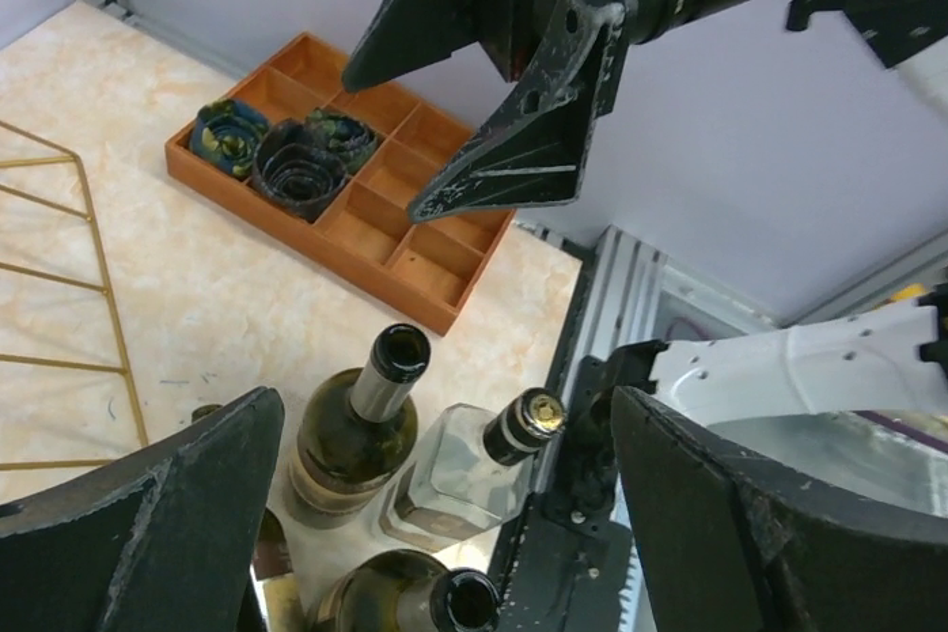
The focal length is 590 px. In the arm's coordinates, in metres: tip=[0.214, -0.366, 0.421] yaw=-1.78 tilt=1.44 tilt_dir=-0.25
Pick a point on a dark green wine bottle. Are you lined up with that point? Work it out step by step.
Dark green wine bottle: at (360, 417)
Where the gripper would land, going straight down: (315, 604)
Gap right in the image ≈ 0.000 m
Gap up in the image ≈ 0.075 m
Image right, in the arm's axes = (cos(yaw), sin(yaw)) = (cos(-1.78), sin(-1.78)) = (-0.208, -0.978)
Image up, in the arm's axes = (-sin(yaw), cos(yaw)) = (0.978, -0.208)
Move = gap right × image right + gap up × image up = 0.000 × (-0.208, -0.978) + 0.075 × (0.978, -0.208) = (0.073, -0.016) m
Target = tip + move = (0.214, -0.366) + (0.073, -0.016) = (0.287, -0.382) m
Length of the move = √(0.073² + (-0.016)²) = 0.075 m
Lined up (within 0.02 m)? 0.075 ≥ 0.02, so no
